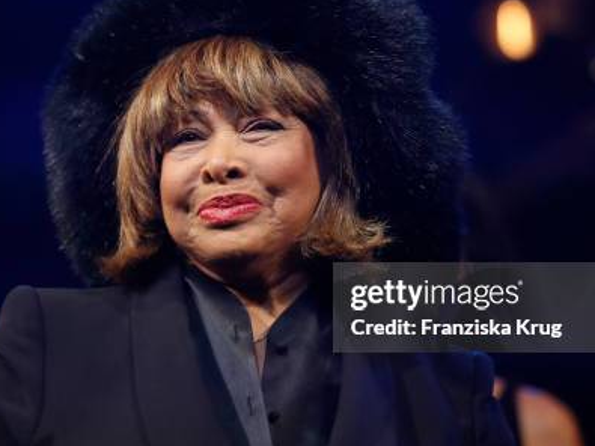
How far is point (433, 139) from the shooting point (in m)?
3.36

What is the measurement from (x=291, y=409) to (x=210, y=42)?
53cm

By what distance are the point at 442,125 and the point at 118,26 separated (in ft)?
1.55

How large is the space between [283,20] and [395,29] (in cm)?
19

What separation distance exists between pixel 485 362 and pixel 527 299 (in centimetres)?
28

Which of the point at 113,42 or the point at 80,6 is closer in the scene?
the point at 113,42

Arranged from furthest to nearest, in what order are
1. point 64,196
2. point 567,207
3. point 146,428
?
1. point 567,207
2. point 64,196
3. point 146,428

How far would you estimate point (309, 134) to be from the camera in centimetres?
316

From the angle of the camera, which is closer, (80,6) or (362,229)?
(362,229)

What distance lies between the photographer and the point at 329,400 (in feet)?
9.79

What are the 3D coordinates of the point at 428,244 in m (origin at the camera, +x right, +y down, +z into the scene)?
(0.18, 0.03, 3.41)

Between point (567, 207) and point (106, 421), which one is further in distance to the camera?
point (567, 207)

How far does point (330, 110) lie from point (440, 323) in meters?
0.33

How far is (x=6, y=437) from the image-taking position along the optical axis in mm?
2756

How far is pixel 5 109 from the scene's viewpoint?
5.73m

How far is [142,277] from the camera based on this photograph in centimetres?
314

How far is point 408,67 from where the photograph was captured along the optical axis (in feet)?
10.9

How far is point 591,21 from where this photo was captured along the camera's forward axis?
5.65 metres

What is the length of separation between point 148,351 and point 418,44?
26.3 inches

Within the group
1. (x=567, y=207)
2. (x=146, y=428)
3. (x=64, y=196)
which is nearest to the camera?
(x=146, y=428)

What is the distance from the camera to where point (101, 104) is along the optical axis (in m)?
3.29

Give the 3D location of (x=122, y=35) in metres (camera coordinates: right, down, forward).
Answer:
(-0.23, -0.25, 3.26)

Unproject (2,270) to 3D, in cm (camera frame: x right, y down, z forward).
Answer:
(-65, 10, 540)
